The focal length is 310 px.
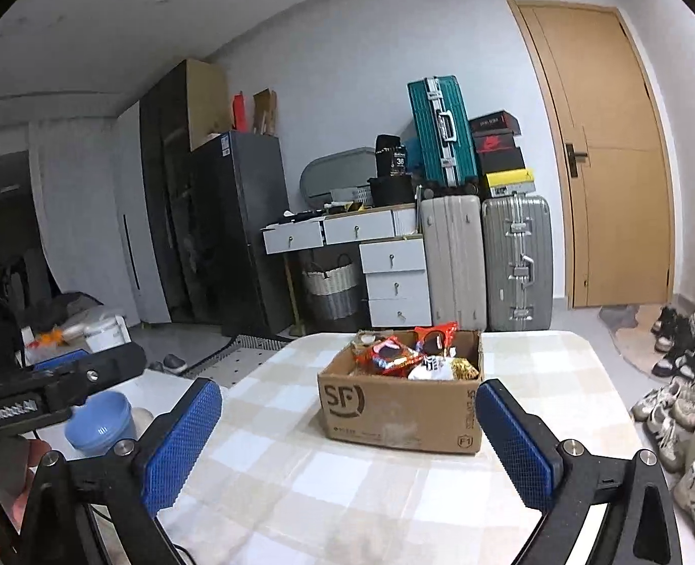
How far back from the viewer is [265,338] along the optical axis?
93.06 inches

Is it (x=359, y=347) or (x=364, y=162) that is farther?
(x=364, y=162)

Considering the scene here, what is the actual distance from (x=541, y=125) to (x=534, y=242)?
100.3 centimetres

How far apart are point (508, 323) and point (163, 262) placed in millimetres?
3174

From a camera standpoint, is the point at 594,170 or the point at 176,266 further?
the point at 176,266

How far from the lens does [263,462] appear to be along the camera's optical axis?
0.376 meters

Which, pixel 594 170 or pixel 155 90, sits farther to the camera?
pixel 155 90

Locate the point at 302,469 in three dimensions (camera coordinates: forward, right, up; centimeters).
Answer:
(35.8, -6.1, -25.0)

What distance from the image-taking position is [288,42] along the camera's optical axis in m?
2.228

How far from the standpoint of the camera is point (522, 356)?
54.5 cm

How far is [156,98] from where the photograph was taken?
2.397 meters

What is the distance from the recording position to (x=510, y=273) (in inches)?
64.61

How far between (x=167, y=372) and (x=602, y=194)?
136.72 inches

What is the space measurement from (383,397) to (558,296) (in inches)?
88.73

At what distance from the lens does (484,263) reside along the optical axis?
5.630 ft

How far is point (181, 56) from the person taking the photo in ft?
7.612

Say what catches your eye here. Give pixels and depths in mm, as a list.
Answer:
- snack packets (409,358): 403 mm

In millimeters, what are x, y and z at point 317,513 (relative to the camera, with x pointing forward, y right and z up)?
(279, -35, -261)
